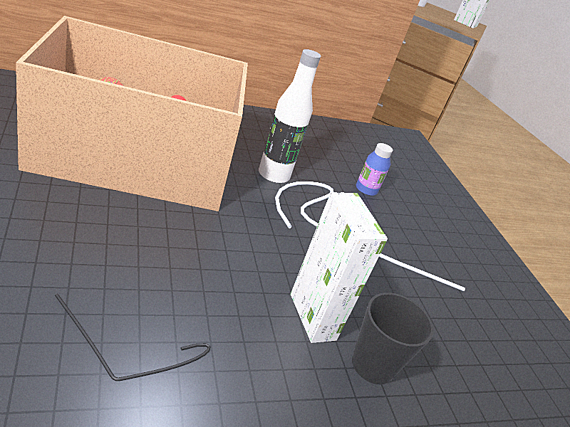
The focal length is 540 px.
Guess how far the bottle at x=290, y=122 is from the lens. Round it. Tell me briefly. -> Somewhere near 0.89 m.
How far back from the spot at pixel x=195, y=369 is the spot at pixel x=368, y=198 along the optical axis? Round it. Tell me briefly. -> About 0.39 m further away.
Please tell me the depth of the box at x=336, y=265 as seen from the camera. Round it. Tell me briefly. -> The box at x=336, y=265 sits about 0.62 m away.
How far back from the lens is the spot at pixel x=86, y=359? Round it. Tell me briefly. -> Estimated at 0.58 m.
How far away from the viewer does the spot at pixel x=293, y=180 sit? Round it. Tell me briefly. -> Estimated at 0.98 m.
